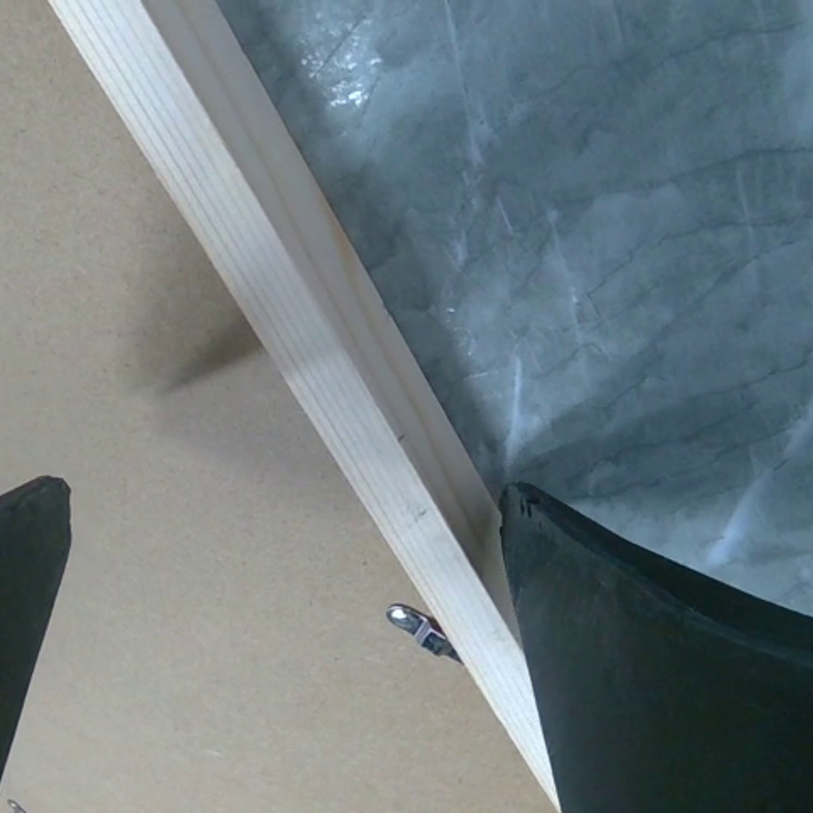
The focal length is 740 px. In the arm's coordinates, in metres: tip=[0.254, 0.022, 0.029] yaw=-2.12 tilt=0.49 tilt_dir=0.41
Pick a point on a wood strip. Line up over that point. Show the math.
Wood strip: at (160, 46)
Where the gripper would land: (321, 439)
Error right in the image ~ -0.024 m
Error up in the image ~ 0.080 m
Image right, in the arm's axes = (cos(yaw), sin(yaw)) = (cos(-2.12), sin(-2.12)) = (-0.522, -0.853)
Image up, in the arm's axes = (-sin(yaw), cos(yaw)) = (0.853, -0.522)
Move = error right * image right + error up * image up = -0.024 * (-0.522, -0.853) + 0.080 * (0.853, -0.522) = (0.081, -0.021) m
Target = tip + move = (0.254, 0.022) + (0.081, -0.021) = (0.335, 0.001) m
Length of the move = sqrt(0.081**2 + (-0.021)**2) = 0.084 m
Already lined up (within 0.02 m)? 0.084 >= 0.02, so no
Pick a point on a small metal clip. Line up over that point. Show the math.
Small metal clip: at (409, 619)
Where the gripper would land: (321, 439)
Error right in the image ~ 0.024 m
Error up in the image ~ -0.049 m
Image right, in the arm's axes = (cos(yaw), sin(yaw)) = (cos(-2.12), sin(-2.12)) = (-0.522, -0.853)
Image up, in the arm's axes = (-sin(yaw), cos(yaw)) = (0.853, -0.522)
Move = error right * image right + error up * image up = 0.024 * (-0.522, -0.853) + (-0.049) * (0.853, -0.522) = (-0.054, 0.005) m
Target = tip + move = (0.254, 0.022) + (-0.054, 0.005) = (0.200, 0.027) m
Length of the move = sqrt((-0.054)**2 + 0.005**2) = 0.054 m
Already lined up (within 0.02 m)? 0.054 >= 0.02, so no
